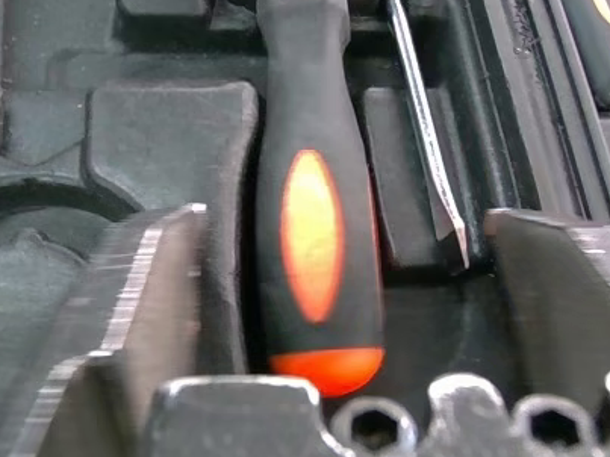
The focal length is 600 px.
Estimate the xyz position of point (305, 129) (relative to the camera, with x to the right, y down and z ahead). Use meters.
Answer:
(0.000, -0.021, 0.124)

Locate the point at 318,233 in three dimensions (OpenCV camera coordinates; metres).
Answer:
(0.003, 0.001, 0.113)

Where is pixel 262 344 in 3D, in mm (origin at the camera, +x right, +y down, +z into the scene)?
(-8, 22, 115)

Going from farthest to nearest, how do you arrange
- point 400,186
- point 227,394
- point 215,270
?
1. point 400,186
2. point 215,270
3. point 227,394

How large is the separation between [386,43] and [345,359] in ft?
0.277

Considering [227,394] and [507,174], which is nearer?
[227,394]

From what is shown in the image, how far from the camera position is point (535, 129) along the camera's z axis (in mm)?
130

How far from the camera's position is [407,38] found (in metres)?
0.146

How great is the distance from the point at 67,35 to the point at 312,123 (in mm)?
70

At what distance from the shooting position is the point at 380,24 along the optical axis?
14.9 centimetres

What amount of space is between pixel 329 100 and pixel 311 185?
0.022 metres

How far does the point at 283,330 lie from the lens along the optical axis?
0.360 ft

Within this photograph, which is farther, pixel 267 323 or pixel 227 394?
pixel 267 323

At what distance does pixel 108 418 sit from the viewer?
0.071m

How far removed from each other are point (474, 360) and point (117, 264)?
0.078 metres

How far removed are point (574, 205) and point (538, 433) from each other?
79mm

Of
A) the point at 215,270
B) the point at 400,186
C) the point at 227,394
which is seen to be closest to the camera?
the point at 227,394

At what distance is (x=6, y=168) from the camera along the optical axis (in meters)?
0.120

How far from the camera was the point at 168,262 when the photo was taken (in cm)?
9.2

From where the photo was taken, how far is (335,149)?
0.123 meters

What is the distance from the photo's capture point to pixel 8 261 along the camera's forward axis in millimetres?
113

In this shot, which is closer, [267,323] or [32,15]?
[267,323]

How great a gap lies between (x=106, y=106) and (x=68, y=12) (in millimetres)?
44
